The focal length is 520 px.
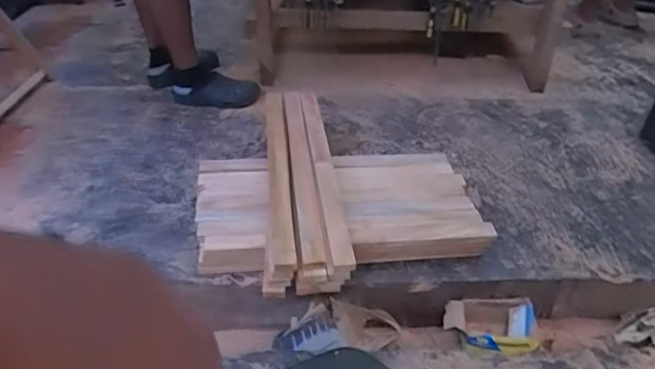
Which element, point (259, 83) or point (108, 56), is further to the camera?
point (108, 56)

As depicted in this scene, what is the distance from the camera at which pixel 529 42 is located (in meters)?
1.953

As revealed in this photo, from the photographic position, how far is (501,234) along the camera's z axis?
1.227m

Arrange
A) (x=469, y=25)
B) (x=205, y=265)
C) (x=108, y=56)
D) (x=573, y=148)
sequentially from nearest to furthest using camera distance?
(x=205, y=265)
(x=573, y=148)
(x=469, y=25)
(x=108, y=56)

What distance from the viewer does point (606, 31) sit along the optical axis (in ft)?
7.816

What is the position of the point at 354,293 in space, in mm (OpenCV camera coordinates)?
(57, 232, 1109)

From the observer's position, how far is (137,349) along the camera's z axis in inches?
8.02

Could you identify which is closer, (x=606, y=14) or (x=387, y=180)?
(x=387, y=180)

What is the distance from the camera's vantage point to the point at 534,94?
1.795 meters

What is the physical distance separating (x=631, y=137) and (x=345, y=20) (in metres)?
0.978

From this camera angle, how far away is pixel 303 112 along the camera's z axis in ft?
4.436

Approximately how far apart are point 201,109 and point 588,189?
113.5 cm

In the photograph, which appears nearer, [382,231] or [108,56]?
[382,231]

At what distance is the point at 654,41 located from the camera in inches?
93.04

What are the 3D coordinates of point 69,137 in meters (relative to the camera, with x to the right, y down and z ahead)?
(-0.744, -0.134, 1.503)

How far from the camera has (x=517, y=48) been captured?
196.0 centimetres

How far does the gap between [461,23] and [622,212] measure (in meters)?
0.784

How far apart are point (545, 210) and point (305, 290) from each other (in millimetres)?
700

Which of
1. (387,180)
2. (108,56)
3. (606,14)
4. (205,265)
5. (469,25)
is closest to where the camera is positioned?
(205,265)

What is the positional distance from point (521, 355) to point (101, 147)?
120.2 centimetres

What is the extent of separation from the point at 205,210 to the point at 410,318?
20.25 inches

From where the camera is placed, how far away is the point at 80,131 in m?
1.542

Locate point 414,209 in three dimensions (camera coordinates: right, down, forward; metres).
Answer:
(0.196, 0.056, 1.175)
